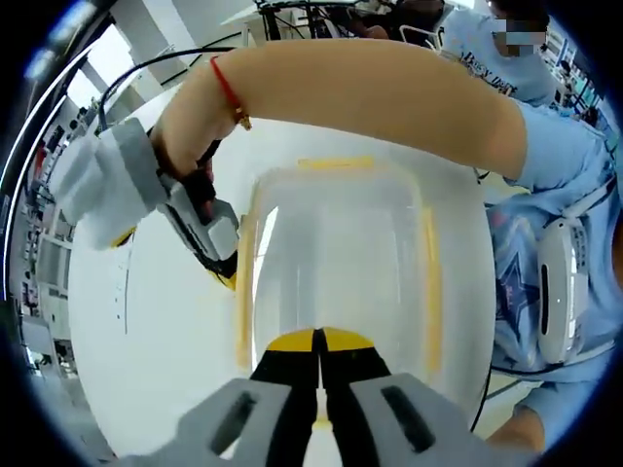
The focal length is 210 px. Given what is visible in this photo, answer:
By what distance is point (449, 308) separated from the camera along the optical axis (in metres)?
0.178

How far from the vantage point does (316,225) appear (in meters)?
0.228

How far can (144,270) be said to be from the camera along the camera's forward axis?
0.247 m

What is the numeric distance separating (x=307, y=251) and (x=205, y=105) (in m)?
0.170

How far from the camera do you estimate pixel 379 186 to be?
0.232m

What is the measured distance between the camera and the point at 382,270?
203 millimetres

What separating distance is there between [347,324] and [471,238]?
0.178 m

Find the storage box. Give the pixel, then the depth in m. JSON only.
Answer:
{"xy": [336, 263], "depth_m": 0.212}

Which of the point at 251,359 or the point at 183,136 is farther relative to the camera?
the point at 251,359

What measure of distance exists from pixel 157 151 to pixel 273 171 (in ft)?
0.563

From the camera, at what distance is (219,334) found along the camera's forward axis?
20.4 cm

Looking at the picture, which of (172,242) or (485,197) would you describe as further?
(172,242)

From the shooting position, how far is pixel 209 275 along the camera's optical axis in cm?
22.8

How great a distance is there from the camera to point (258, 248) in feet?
0.752

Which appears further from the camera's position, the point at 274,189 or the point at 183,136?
the point at 274,189

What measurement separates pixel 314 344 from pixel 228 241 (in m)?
0.090

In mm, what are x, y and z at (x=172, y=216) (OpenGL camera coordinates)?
(-117, 13, -137)

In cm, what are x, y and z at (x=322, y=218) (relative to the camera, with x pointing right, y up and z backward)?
(0.7, 1.6, -22.9)

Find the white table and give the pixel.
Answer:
(146, 341)
